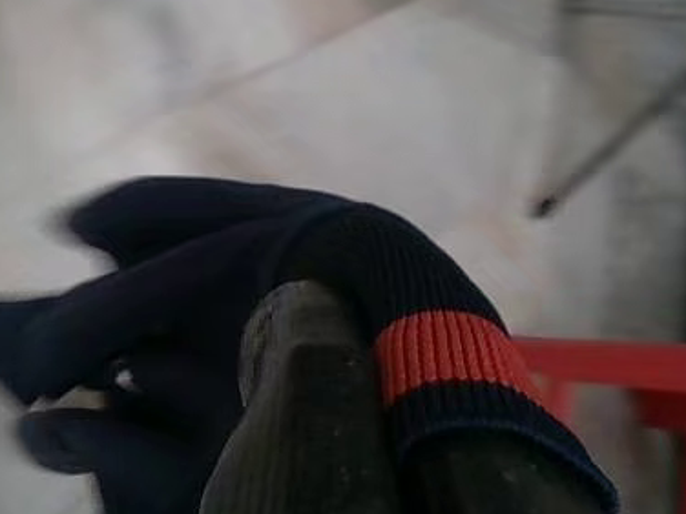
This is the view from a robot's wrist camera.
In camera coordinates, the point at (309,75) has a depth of 970 millimeters.
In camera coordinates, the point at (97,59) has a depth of 835 millimeters.
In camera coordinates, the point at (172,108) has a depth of 868 millimeters.
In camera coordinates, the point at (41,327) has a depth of 180 millimeters.
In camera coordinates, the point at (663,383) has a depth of 893 millimeters.
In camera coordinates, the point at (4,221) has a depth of 765 millimeters.
